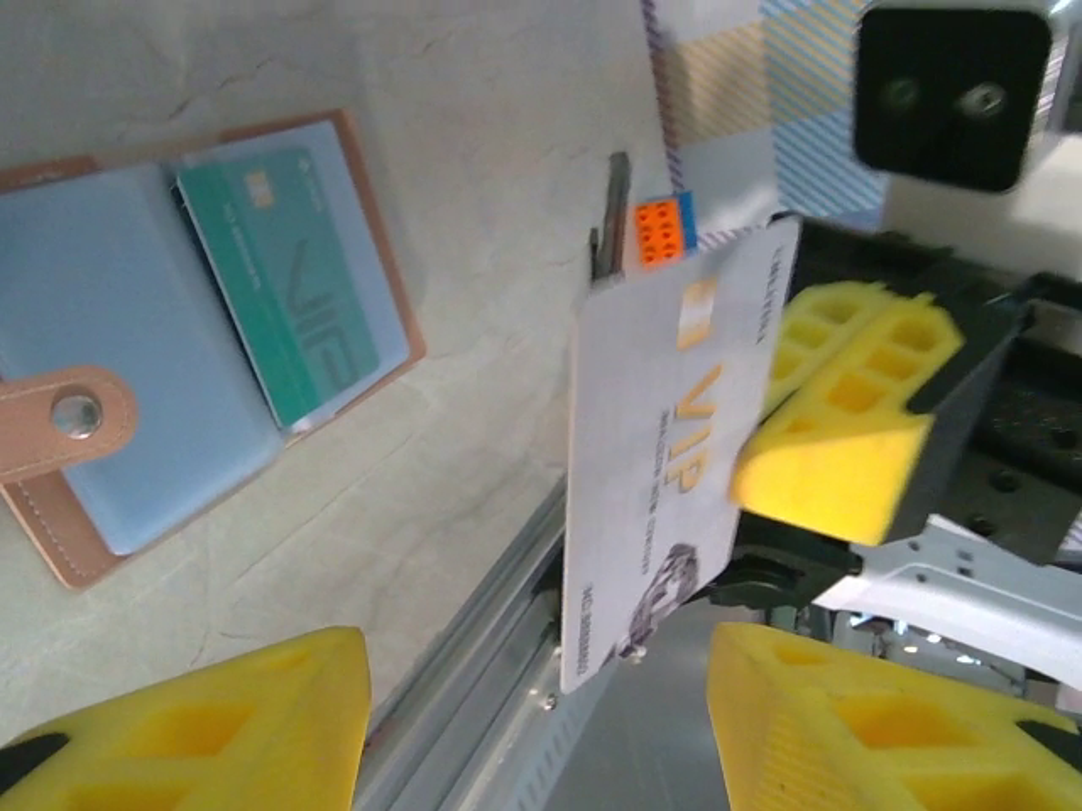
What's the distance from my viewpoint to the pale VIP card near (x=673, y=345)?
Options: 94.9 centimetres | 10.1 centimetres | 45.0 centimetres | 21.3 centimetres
10.1 centimetres

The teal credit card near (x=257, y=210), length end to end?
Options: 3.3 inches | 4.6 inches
3.3 inches

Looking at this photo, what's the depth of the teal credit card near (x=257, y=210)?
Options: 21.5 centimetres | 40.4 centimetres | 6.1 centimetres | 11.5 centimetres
21.5 centimetres

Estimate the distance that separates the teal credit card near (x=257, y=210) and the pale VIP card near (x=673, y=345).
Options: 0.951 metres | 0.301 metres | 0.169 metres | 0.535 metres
0.169 metres

